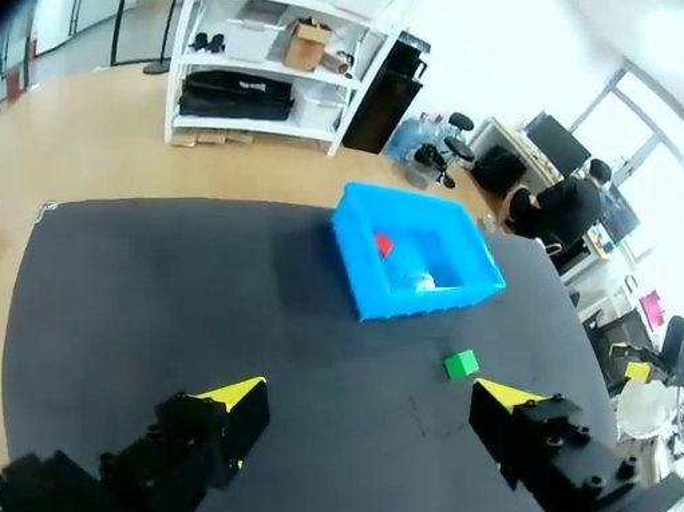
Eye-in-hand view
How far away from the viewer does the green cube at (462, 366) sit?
0.304 meters
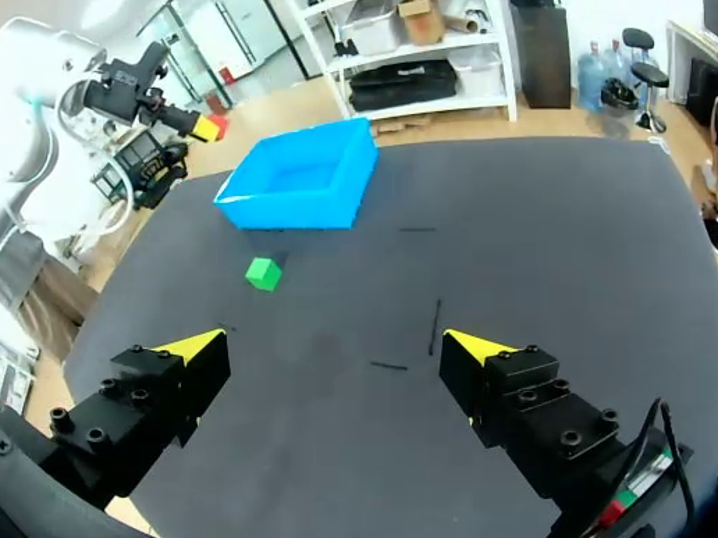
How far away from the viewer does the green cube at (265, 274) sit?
0.353 meters
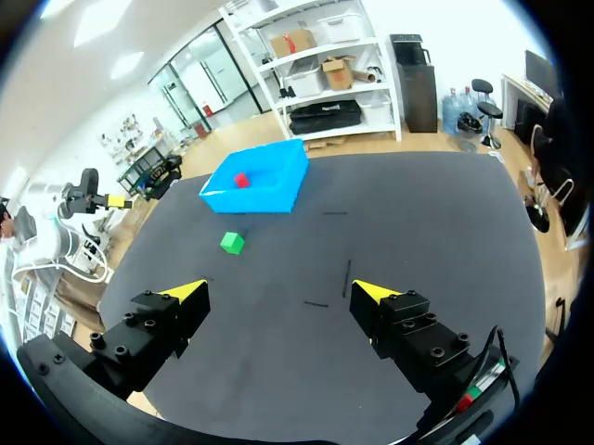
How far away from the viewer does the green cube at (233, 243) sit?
0.355 meters
